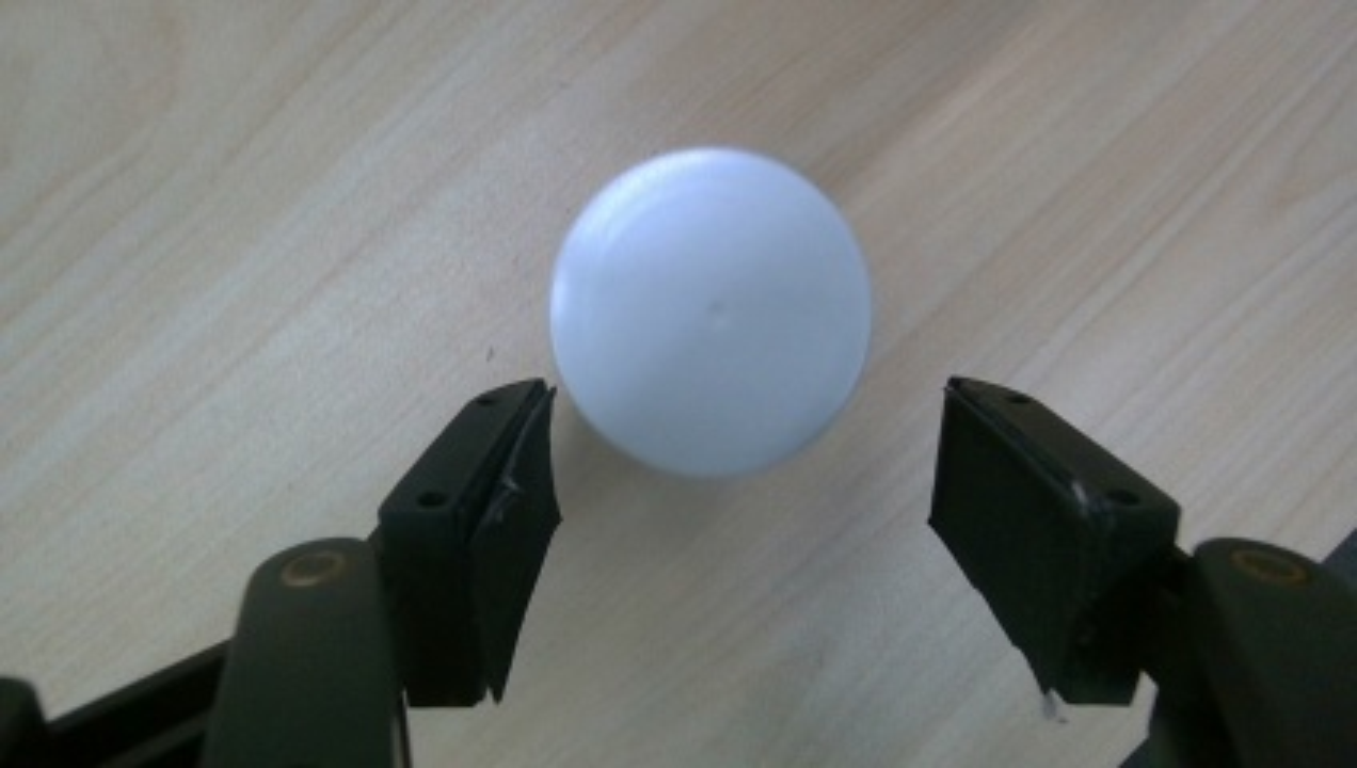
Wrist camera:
the white cap depth estimate ... 8.3 cm
the white cap - width ... 3.9 cm
